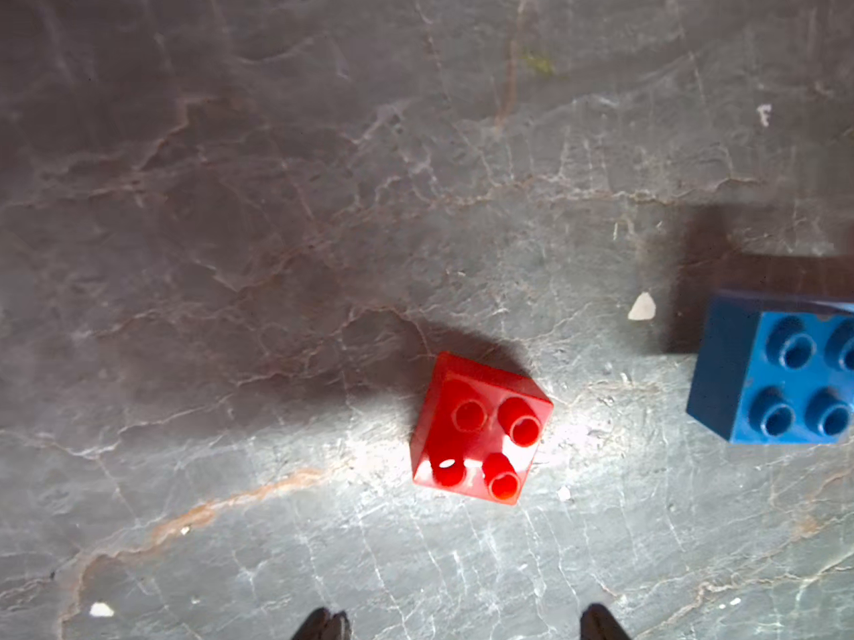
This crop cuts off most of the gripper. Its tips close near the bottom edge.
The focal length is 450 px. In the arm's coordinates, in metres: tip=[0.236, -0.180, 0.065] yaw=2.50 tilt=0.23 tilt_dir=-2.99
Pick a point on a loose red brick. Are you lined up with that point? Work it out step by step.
Loose red brick: pixel (477, 431)
Spot straight below the gripper: (431, 487)
Error right in the picture ~ 0.011 m
Error up in the picture ~ 0.027 m
Picture right, in the arm's axes = (cos(yaw), sin(yaw)) = (cos(2.50), sin(2.50)) = (-0.801, 0.598)
Picture up, in the arm's axes = (-sin(yaw), cos(yaw)) = (-0.598, -0.801)
Move = error right * picture right + error up * picture up = 0.011 * (-0.801, 0.598) + 0.027 * (-0.598, -0.801) = (-0.025, -0.015) m
Goal = tip + move = (0.236, -0.180) + (-0.025, -0.015) = (0.211, -0.195) m
Length of the move = sqrt((-0.025)**2 + (-0.015)**2) = 0.029 m
Lined up (within 0.02 m)? 0.029 >= 0.02, so no
